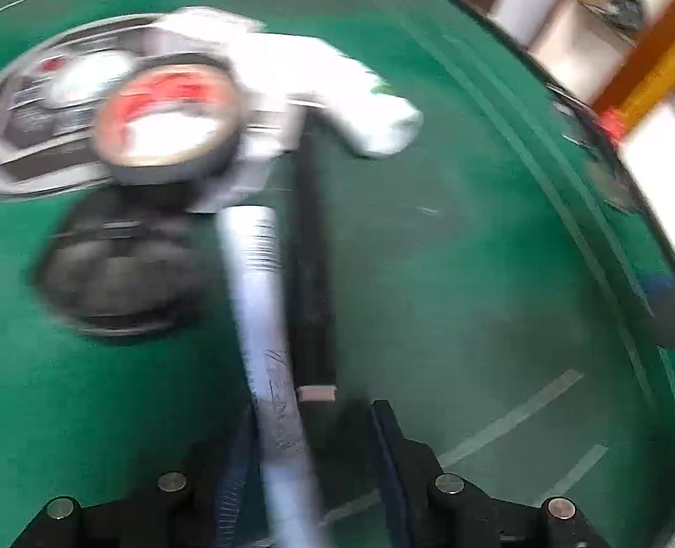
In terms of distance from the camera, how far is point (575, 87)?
3.313 ft

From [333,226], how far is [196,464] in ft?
0.388

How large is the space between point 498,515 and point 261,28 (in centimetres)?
30.9

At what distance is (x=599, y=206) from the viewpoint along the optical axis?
9.67 inches

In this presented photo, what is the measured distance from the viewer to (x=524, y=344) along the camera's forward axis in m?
0.166

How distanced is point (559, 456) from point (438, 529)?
12.7 centimetres

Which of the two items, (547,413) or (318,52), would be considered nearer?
(547,413)

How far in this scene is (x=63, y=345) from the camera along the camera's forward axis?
0.115 metres

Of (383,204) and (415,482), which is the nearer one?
(415,482)

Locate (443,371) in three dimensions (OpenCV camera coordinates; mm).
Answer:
(44, 39, 149)

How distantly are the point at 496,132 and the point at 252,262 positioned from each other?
0.205 metres

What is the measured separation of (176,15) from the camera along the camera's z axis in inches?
6.71

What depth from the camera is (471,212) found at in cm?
19.6

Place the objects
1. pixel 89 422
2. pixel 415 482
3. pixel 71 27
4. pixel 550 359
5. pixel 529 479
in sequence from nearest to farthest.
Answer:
pixel 415 482
pixel 89 422
pixel 529 479
pixel 550 359
pixel 71 27

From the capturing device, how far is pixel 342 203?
0.576 feet

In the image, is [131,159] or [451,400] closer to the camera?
[131,159]

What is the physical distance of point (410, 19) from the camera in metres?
0.312

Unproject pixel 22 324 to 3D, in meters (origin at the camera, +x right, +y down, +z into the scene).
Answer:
(-0.125, 0.017, 0.113)

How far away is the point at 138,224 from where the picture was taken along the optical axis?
122 millimetres

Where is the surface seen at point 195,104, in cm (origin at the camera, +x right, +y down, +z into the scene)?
(-4.9, -6.2, 12.0)

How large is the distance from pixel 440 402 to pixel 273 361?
0.225 feet

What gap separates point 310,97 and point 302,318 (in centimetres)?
10.6

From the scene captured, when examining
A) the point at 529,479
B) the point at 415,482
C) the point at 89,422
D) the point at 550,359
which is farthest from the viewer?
the point at 550,359
